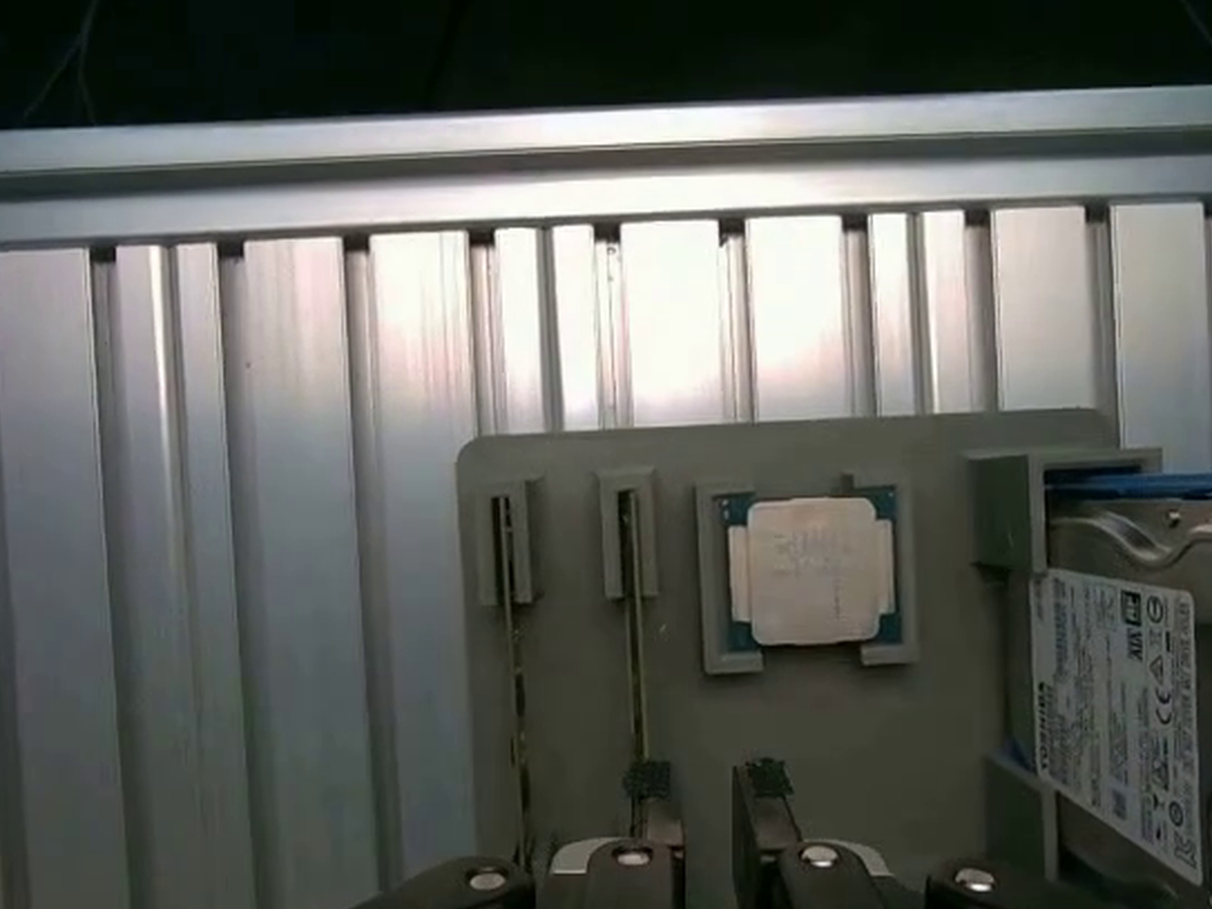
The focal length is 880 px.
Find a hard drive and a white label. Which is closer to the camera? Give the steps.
Hard drive: at (1199, 622), depth ~ 17.7 cm
White label: at (1114, 659), depth ~ 20.8 cm
Compare the depths: 17.7 < 20.8
Closer to the camera: hard drive
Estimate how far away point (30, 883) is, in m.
0.276
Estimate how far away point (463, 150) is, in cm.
27.6
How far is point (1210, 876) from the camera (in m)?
0.178
